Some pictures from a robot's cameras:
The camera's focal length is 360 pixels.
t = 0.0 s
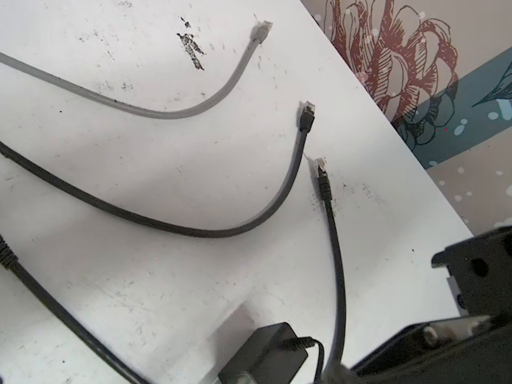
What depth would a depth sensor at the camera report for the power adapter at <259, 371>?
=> 24.3 cm
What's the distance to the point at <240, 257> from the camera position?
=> 31.2 cm
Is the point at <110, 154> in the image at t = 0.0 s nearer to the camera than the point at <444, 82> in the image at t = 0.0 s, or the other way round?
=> the point at <110, 154> in the image at t = 0.0 s
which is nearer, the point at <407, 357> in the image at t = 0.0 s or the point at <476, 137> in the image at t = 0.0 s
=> the point at <407, 357> in the image at t = 0.0 s
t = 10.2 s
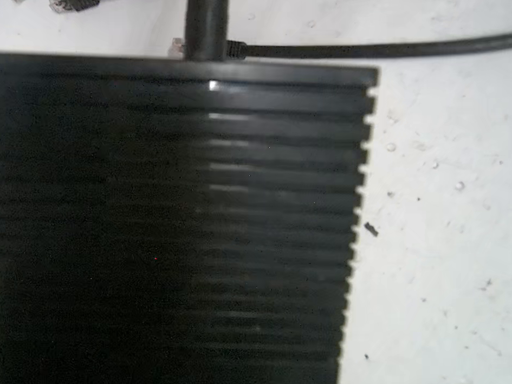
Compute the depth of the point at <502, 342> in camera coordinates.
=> 17.4 cm
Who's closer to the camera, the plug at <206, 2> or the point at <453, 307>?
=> the plug at <206, 2>
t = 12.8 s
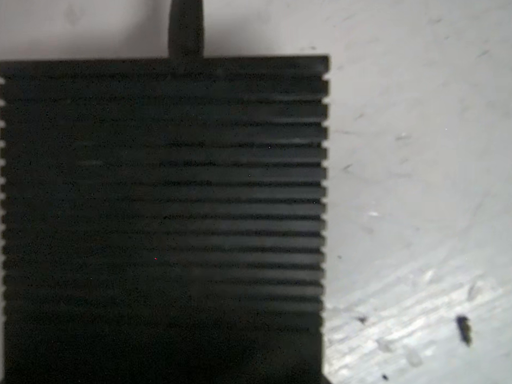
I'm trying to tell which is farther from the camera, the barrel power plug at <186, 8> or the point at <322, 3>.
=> the point at <322, 3>
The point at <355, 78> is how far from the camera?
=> 10.1 cm
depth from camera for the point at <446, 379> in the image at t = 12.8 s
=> 11.1 cm
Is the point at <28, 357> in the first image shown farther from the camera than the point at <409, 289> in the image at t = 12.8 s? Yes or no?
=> yes
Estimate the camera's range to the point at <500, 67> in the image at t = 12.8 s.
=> 10.7 cm
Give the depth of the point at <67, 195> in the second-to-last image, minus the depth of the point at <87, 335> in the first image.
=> -14.6 cm
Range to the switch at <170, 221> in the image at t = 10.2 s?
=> 6.2 cm
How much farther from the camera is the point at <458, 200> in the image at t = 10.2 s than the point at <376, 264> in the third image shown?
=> 7.5 cm
